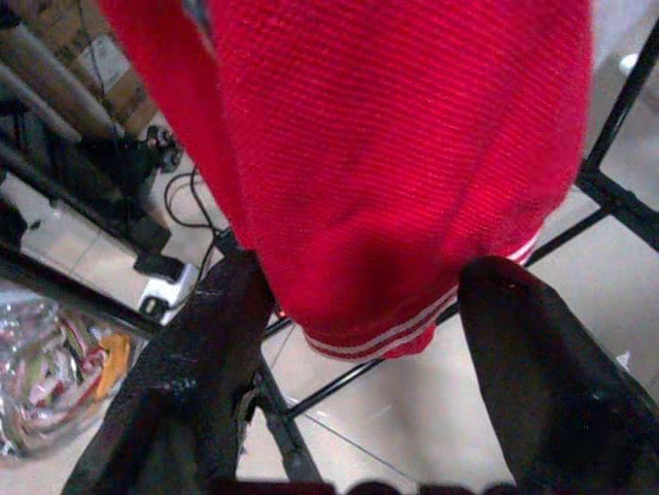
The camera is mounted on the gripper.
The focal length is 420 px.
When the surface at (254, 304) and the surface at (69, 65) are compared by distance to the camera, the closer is the surface at (254, 304).
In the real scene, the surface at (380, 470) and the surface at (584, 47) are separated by 69.8cm, point to point.
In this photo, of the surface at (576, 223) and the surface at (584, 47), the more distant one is the surface at (576, 223).
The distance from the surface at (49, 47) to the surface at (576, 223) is 109.3cm.
